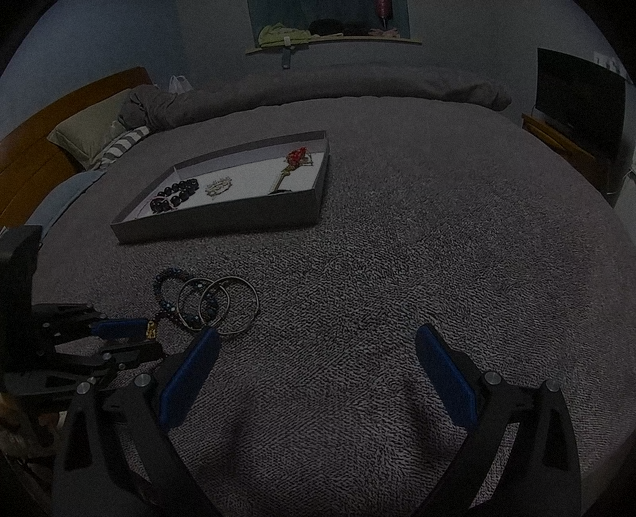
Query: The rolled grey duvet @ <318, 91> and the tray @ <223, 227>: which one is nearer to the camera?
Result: For the rolled grey duvet @ <318, 91> versus the tray @ <223, 227>, closer to the camera is the tray.
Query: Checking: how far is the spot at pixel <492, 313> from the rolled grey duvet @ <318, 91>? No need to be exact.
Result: The distance of the spot at pixel <492, 313> from the rolled grey duvet @ <318, 91> is about 33 inches.
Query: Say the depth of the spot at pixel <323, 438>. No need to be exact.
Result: The spot at pixel <323, 438> lies at roughly 5 inches from the camera.
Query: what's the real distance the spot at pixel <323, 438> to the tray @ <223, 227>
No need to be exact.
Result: The tray @ <223, 227> lies at a distance from the spot at pixel <323, 438> of about 8 inches.
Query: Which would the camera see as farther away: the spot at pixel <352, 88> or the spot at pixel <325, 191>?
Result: From the camera's viewpoint, the farther of the spot at pixel <352, 88> and the spot at pixel <325, 191> is the spot at pixel <352, 88>.
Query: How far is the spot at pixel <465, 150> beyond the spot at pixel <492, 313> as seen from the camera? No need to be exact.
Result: The front-to-back separation from the spot at pixel <492, 313> back to the spot at pixel <465, 150> is 7 inches.
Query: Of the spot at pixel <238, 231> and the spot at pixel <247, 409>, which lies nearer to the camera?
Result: Comparing the spot at pixel <238, 231> and the spot at pixel <247, 409>, the smaller distance from the camera belongs to the spot at pixel <247, 409>.
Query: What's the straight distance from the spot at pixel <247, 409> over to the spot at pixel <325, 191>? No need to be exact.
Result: From the spot at pixel <247, 409> to the spot at pixel <325, 191> it is 9 inches.
